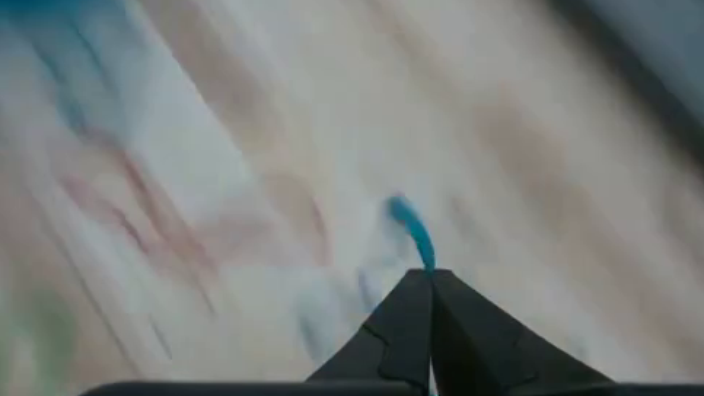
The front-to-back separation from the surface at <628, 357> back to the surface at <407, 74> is 6 cm.
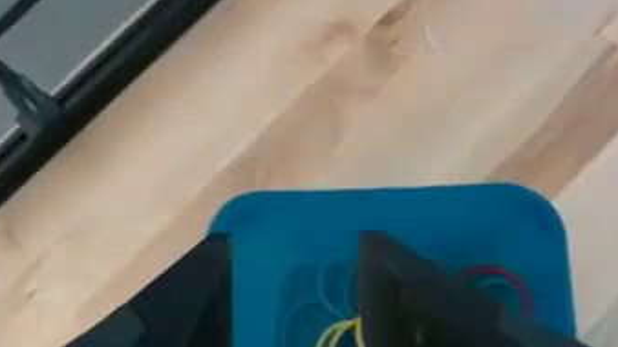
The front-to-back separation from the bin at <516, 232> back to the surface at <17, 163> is 11 cm.
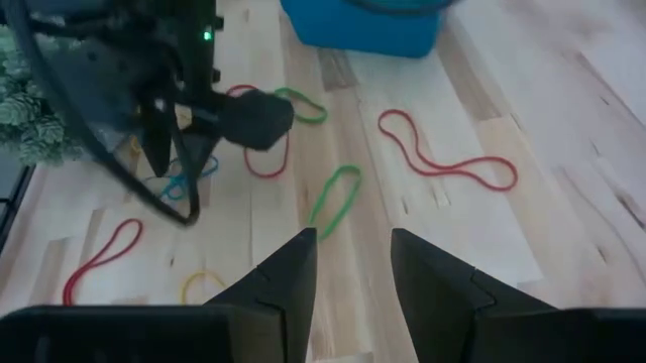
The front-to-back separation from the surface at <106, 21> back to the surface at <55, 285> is 11 cm.
